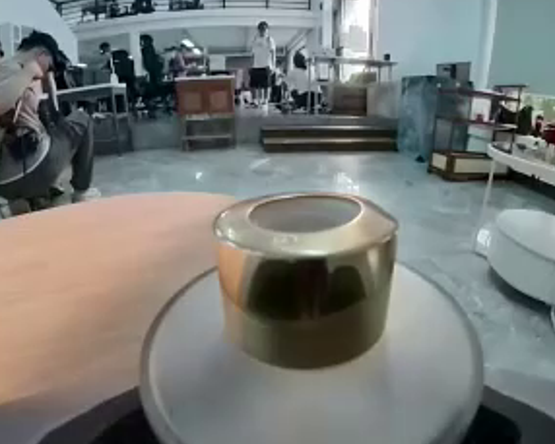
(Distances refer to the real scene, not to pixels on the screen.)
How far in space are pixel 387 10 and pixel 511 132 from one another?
2.632 meters

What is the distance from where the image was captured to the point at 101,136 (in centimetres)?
286.0

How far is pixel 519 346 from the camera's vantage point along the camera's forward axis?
58.4cm

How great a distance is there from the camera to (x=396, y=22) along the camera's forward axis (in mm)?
3148

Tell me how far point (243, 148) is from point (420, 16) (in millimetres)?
2551

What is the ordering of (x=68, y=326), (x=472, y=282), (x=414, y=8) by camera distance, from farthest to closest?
(x=414, y=8) → (x=472, y=282) → (x=68, y=326)

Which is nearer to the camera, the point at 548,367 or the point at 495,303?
the point at 548,367

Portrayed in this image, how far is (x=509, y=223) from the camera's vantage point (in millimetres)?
876

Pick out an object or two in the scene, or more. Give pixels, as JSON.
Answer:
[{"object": "small container", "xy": [309, 384]}, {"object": "gold cap", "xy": [305, 276]}]

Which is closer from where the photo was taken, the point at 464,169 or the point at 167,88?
the point at 464,169

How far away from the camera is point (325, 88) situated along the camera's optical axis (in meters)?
3.921

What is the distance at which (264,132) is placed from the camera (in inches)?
118.49

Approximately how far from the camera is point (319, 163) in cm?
233.4

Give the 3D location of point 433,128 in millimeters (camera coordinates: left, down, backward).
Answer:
(-1209, -731, -2039)

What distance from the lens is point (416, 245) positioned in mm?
1096

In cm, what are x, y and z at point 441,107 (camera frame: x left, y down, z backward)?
(-131.2, -93.1, -206.3)

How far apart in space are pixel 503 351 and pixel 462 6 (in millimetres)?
3080

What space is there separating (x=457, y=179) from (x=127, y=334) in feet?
7.349
